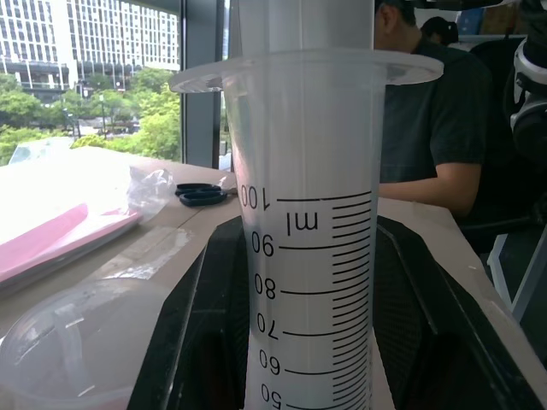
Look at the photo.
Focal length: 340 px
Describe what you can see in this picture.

A translucent plastic syringe barrel with upside-down millilitre markings is held between black gripper fingers above a table, with a window onto trees and buildings on the left and people sitting in the background on the right.

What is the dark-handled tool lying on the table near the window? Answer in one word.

Scissors

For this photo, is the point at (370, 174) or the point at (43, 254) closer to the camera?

the point at (370, 174)

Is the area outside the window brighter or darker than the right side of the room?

The area outside the window is much brighter than the right side of the room.

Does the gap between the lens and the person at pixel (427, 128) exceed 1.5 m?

nope

